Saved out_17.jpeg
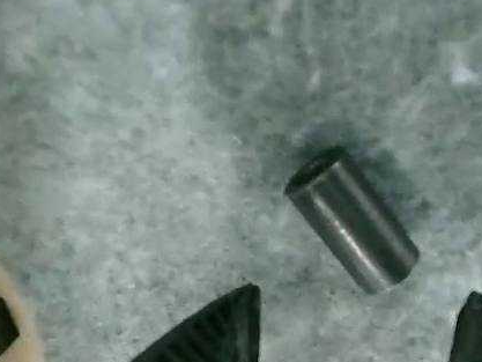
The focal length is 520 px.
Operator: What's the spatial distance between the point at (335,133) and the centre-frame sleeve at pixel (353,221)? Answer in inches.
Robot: I get 1in.
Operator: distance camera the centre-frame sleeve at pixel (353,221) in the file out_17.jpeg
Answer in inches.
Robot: It's roughly 5in from the lens.
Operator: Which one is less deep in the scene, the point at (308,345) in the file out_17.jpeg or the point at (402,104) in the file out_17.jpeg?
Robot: Looks like the point at (402,104) in the file out_17.jpeg.
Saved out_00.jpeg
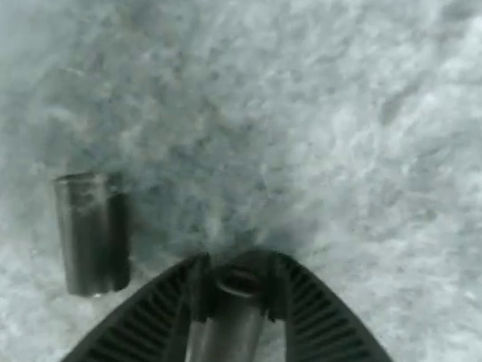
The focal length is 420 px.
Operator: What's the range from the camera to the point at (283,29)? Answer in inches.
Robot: 4in from the camera.
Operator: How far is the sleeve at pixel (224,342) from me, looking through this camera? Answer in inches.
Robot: The camera is 4in from the sleeve at pixel (224,342).
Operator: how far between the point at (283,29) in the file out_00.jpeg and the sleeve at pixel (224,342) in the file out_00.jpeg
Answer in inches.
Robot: Estimated: 3in.
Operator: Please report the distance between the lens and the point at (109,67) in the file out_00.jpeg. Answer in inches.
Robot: 5in, roughly.
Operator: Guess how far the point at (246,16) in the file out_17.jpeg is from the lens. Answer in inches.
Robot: 5in or so.
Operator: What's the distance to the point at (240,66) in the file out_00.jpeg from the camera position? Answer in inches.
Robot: 5in or so.
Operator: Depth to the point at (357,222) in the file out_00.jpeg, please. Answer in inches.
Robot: The camera is 4in from the point at (357,222) in the file out_00.jpeg.
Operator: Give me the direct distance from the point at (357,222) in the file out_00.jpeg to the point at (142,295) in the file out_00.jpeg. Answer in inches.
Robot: Somewhere around 2in.
